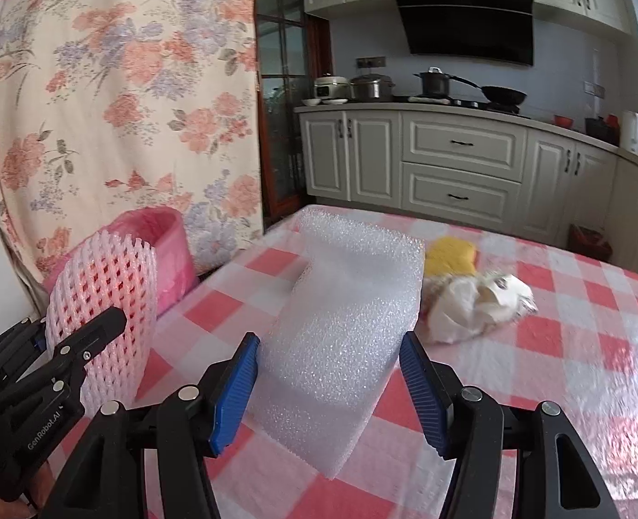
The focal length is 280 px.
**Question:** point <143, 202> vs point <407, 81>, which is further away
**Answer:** point <407, 81>

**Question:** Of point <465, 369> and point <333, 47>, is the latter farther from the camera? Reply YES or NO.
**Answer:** YES

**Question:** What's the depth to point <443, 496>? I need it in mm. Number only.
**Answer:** 120

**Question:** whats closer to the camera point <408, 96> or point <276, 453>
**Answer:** point <276, 453>

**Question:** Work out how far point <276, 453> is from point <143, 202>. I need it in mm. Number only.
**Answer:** 557

